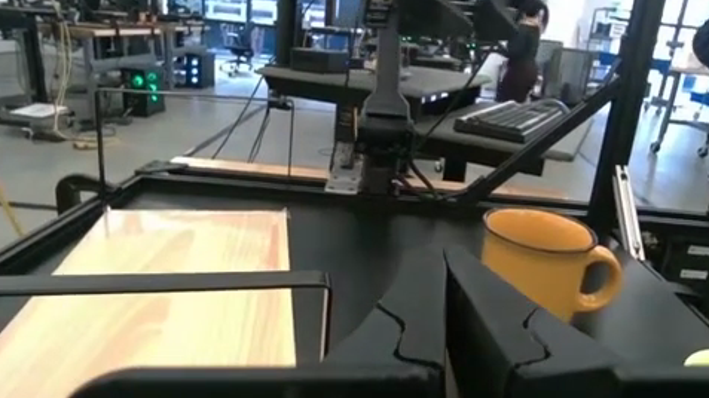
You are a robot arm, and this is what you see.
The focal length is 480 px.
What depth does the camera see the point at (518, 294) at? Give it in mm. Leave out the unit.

77

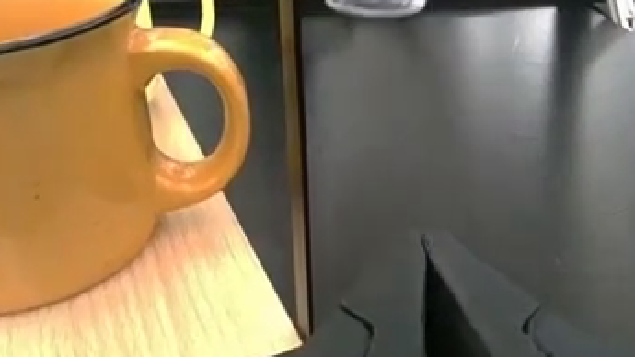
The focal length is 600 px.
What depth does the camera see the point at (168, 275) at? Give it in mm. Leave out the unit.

232

